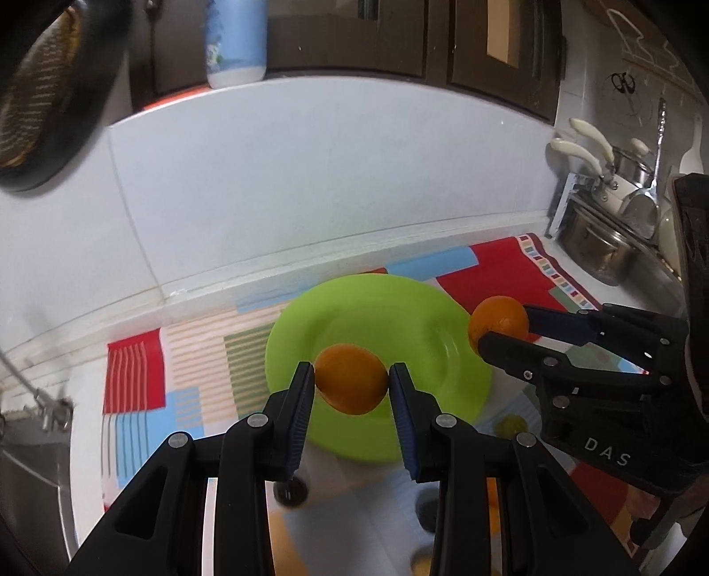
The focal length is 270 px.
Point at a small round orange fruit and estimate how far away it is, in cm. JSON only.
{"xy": [350, 376], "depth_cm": 11.1}
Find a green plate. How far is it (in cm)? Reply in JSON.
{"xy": [399, 318], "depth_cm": 29.5}
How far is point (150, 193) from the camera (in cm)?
18.6
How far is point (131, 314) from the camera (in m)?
0.24
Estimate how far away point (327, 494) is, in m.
0.17
